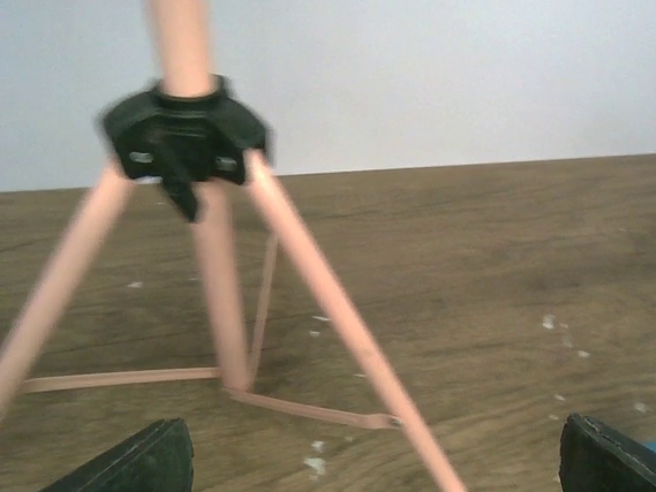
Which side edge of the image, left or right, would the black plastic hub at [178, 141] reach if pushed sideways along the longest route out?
right
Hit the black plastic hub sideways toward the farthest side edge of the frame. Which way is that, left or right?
right
